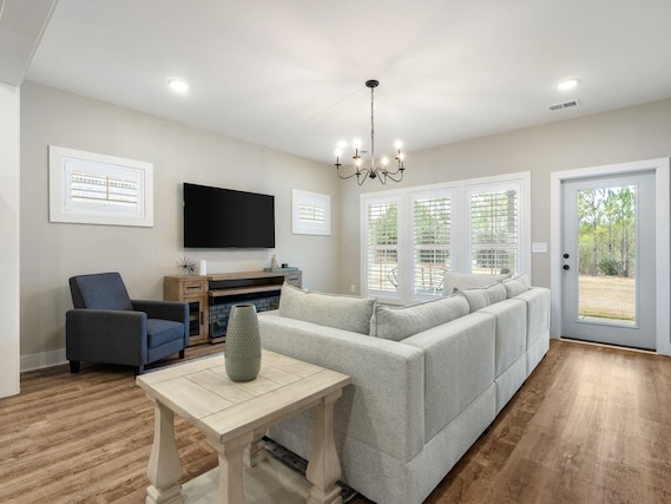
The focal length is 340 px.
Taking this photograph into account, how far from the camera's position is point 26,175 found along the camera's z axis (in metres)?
3.27

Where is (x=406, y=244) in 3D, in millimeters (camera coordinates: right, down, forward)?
(1194, -122, 5771)

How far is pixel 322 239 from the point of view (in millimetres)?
6316

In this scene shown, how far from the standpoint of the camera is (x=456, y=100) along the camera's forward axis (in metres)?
3.66

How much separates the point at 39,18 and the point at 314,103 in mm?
2296

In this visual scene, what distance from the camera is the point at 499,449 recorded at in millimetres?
1946

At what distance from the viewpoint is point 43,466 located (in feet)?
6.02

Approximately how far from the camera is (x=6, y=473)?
177 cm

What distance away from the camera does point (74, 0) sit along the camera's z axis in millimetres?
2214

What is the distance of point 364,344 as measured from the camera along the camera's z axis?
1.56 meters

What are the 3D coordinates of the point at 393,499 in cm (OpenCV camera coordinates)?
(24, 103, 142)

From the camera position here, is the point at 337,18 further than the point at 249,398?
Yes

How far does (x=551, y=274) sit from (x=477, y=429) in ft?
10.2

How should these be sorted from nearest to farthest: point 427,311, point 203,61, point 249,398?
point 249,398
point 427,311
point 203,61

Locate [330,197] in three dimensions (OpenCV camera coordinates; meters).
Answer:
(-0.09, -1.02, 6.47)

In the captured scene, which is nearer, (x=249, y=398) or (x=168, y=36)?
(x=249, y=398)

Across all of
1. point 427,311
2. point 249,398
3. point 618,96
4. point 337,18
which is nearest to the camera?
point 249,398

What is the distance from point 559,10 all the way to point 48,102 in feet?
14.5

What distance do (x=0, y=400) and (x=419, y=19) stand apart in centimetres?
413

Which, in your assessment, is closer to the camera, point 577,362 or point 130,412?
point 130,412

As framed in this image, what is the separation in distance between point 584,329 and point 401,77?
145 inches

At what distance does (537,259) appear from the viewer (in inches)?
175

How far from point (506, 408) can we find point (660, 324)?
2.58m
